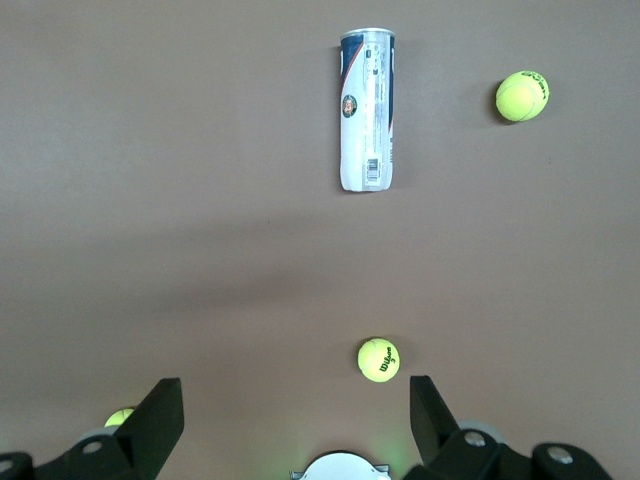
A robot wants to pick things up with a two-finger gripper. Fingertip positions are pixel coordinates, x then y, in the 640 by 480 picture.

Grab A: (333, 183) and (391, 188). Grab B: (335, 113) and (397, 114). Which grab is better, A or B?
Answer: B

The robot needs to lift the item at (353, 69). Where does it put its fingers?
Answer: [[334, 115], [398, 114]]

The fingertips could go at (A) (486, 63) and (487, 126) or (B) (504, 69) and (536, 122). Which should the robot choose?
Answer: B

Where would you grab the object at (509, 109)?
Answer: [[513, 66], [524, 127]]

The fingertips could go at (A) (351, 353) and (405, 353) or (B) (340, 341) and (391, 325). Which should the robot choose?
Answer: A

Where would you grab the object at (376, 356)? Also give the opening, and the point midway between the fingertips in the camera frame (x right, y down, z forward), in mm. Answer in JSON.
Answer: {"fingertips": [[352, 363], [403, 352]], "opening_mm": 85, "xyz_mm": [91, 191, 635]}

